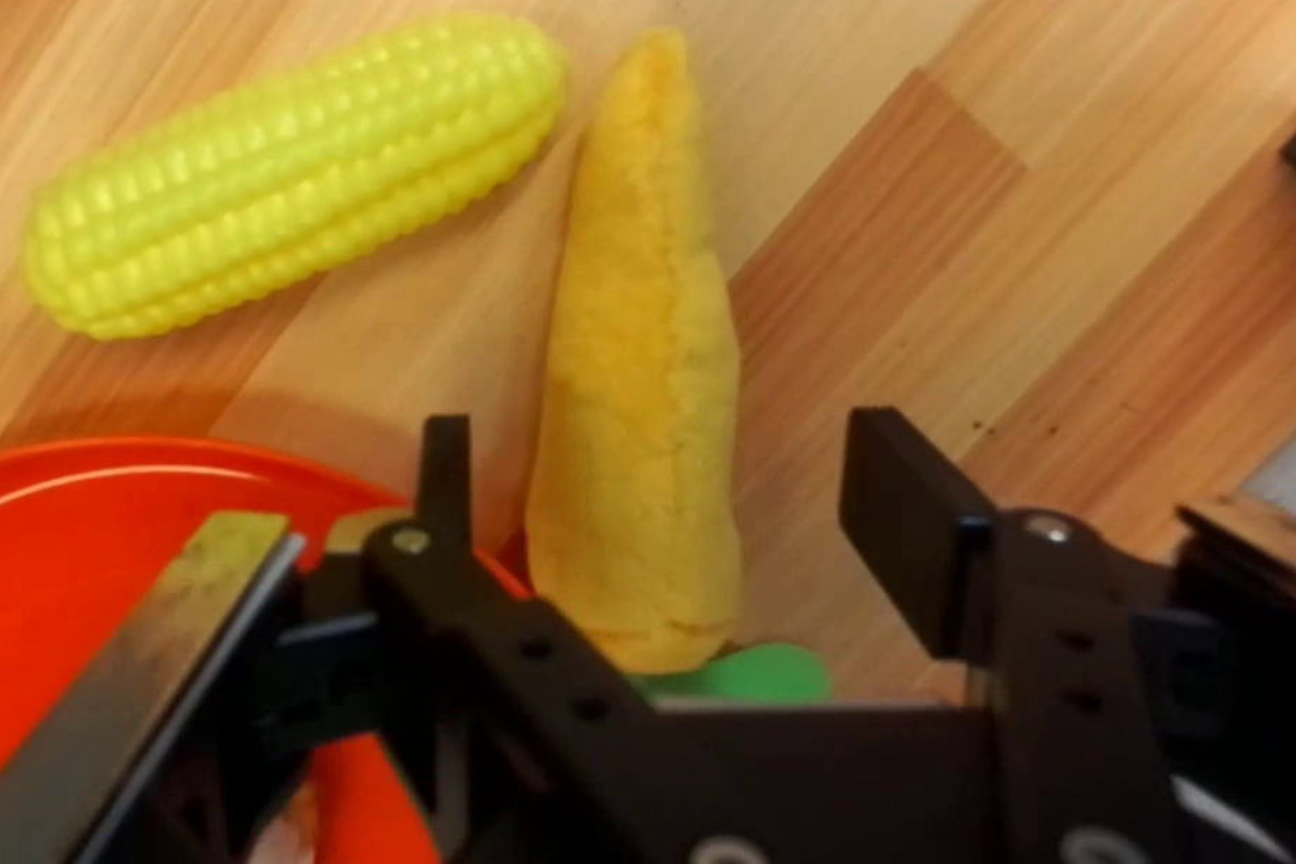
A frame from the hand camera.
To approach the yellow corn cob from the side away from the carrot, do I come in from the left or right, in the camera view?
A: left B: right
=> A: left
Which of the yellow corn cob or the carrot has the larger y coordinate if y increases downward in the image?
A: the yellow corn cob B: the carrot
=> B: the carrot
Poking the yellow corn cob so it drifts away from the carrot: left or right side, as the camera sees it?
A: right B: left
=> A: right
